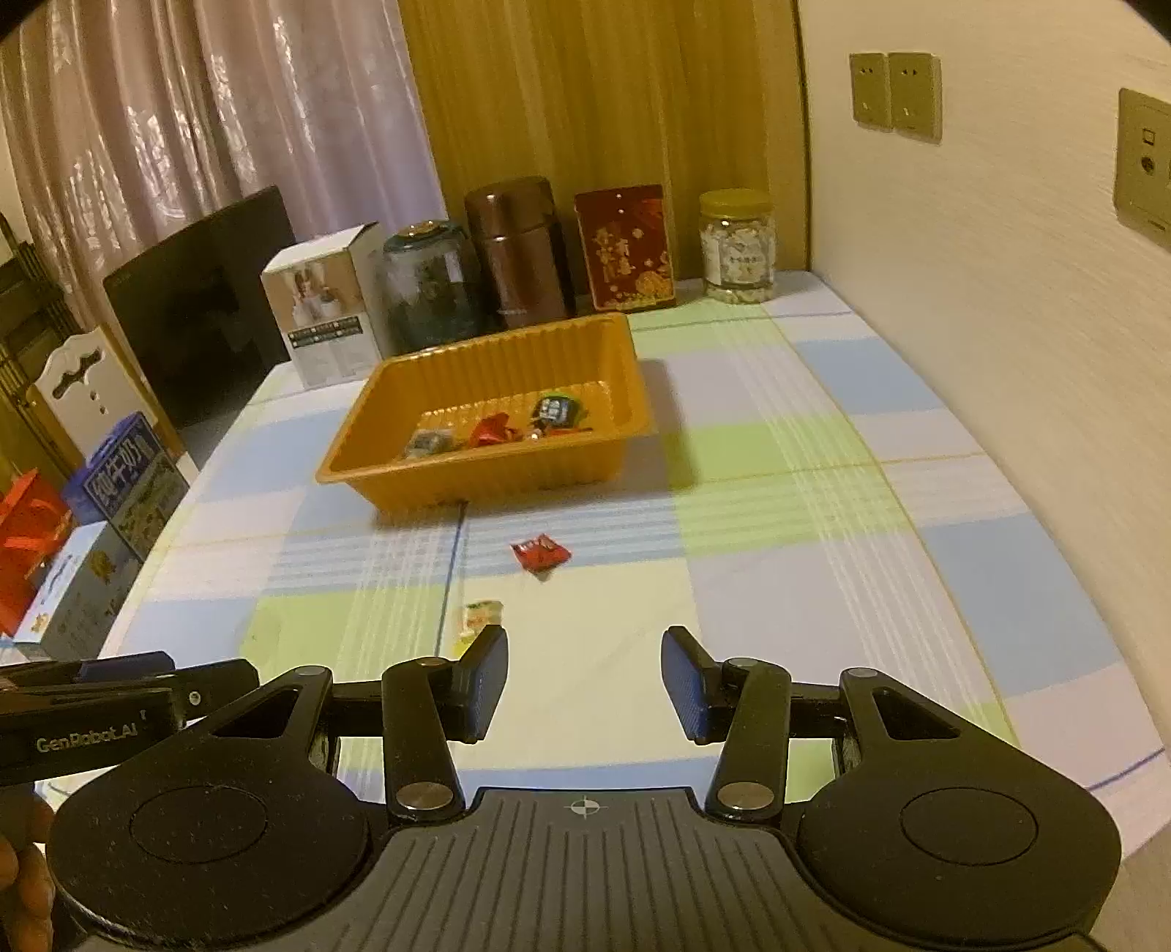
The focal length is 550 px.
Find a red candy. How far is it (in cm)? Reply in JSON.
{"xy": [539, 553], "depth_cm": 38.3}
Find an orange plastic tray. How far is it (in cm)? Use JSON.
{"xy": [457, 384], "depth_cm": 56.2}
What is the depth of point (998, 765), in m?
0.052
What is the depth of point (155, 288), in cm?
70.8
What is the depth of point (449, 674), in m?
0.095
